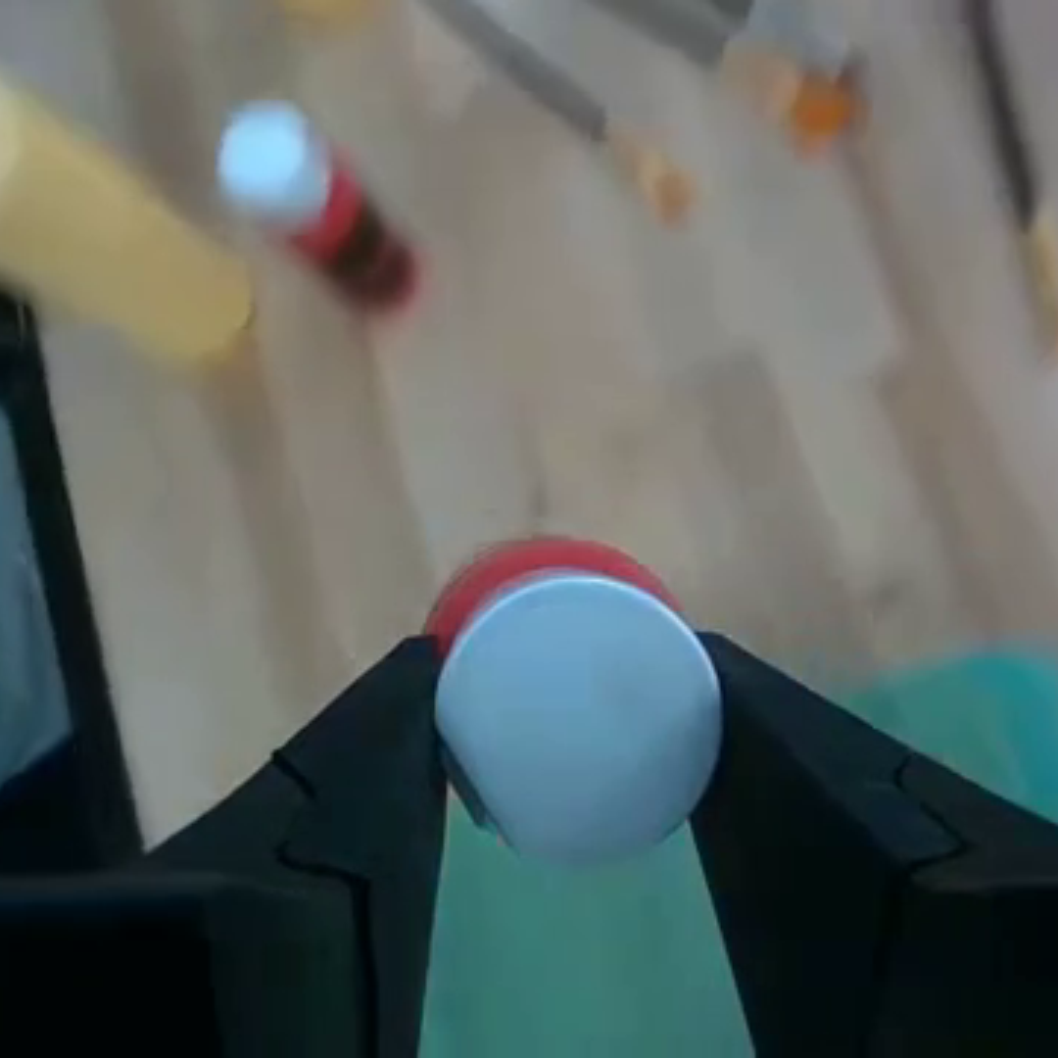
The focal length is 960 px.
Is the small red bottle too wide for the robot's fingers, which open to 1.9 cm? Return JSON. -> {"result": true}
To be centred horizontally in the shot, must the small red bottle move to the right or to the left? Return JSON. -> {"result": "right"}
